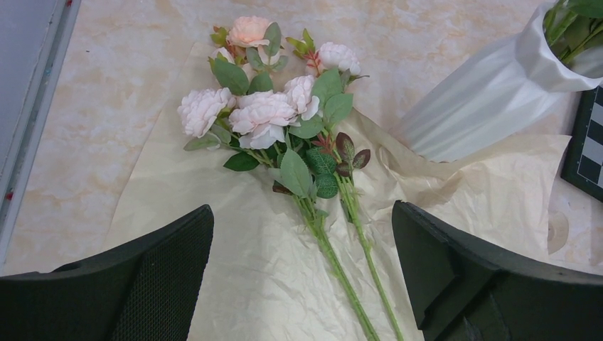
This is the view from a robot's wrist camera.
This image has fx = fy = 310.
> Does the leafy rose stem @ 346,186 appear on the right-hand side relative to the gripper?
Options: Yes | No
Yes
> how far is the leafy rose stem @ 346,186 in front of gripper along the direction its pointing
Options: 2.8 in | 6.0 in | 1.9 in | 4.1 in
6.0 in
